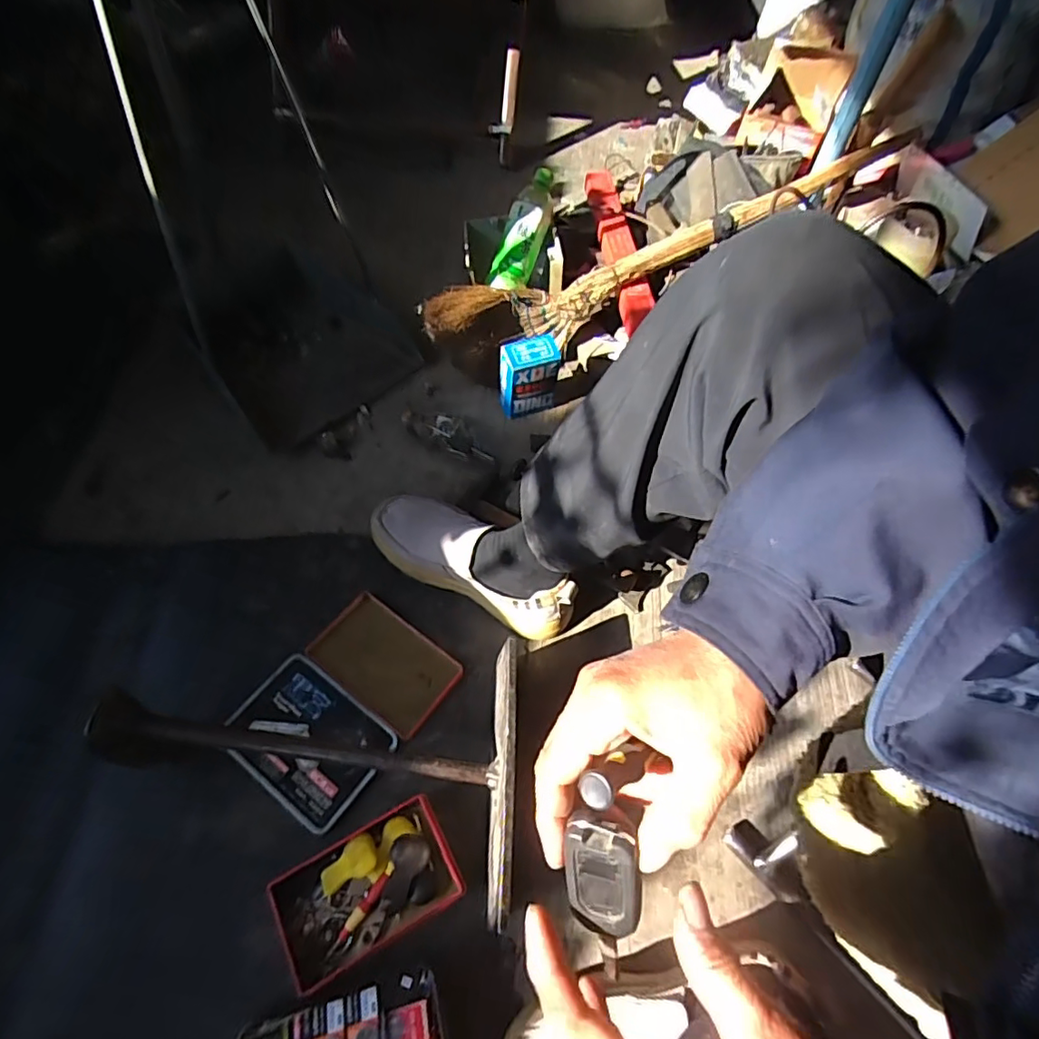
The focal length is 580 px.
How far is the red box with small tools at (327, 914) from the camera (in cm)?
55.7
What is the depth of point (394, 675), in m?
0.680
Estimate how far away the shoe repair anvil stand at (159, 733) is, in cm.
55.6
